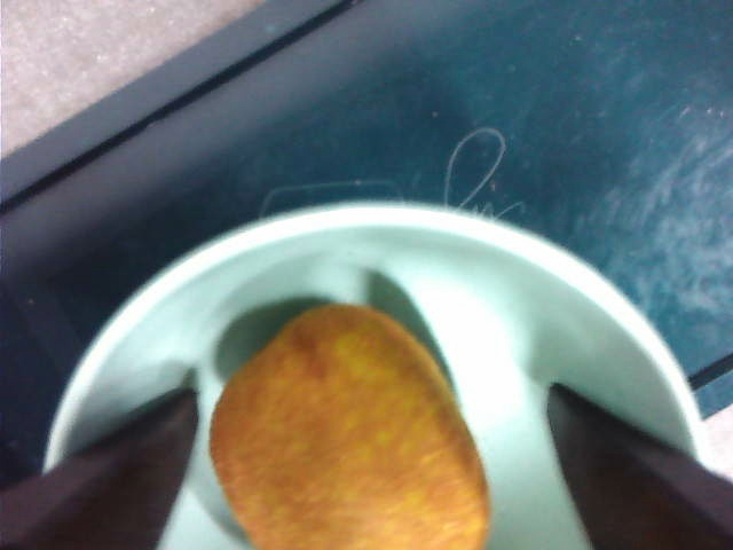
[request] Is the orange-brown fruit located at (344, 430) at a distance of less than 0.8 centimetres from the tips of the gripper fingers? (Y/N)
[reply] N
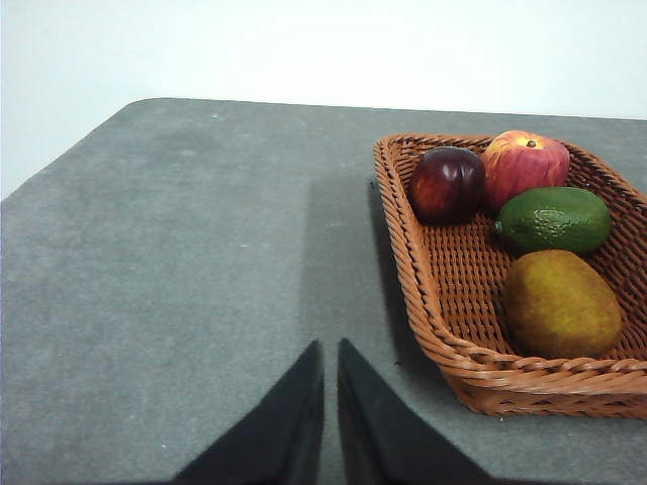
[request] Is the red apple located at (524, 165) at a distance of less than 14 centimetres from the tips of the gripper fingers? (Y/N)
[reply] N
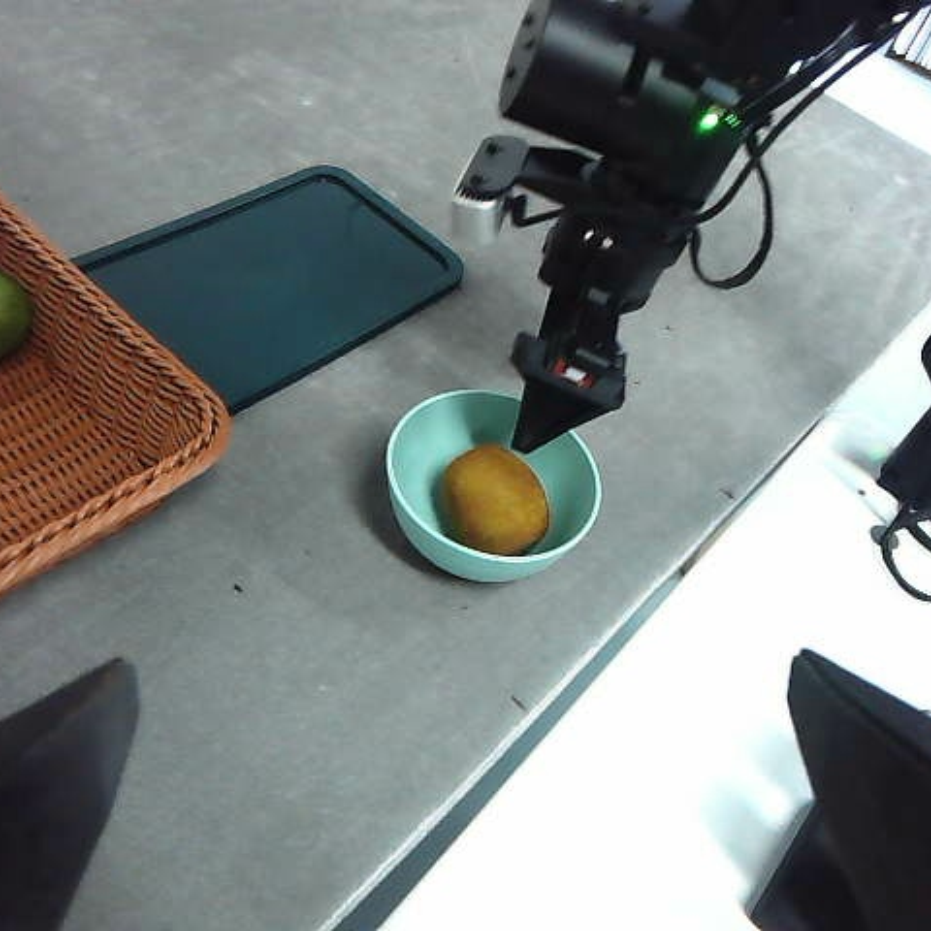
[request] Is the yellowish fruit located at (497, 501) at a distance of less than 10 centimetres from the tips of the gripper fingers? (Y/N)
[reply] N
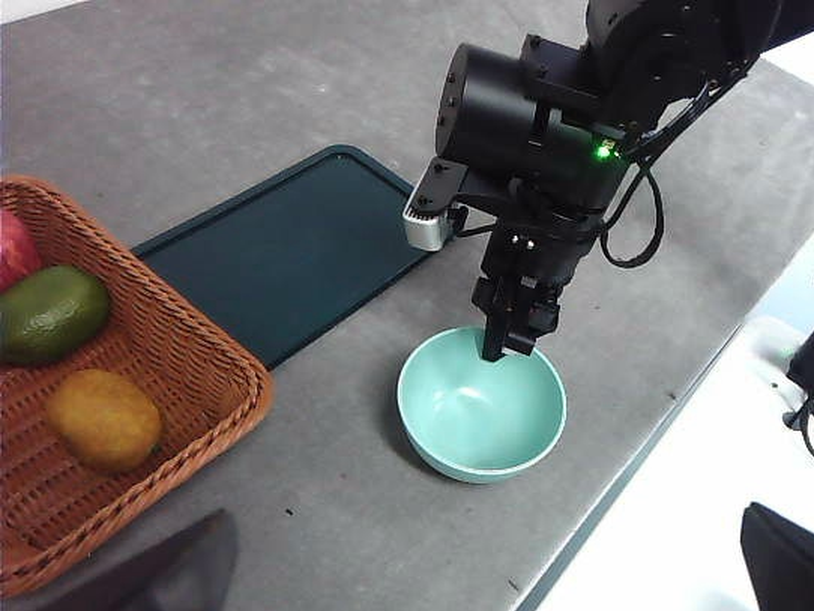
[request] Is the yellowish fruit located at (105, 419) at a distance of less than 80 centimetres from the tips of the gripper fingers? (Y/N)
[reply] Y
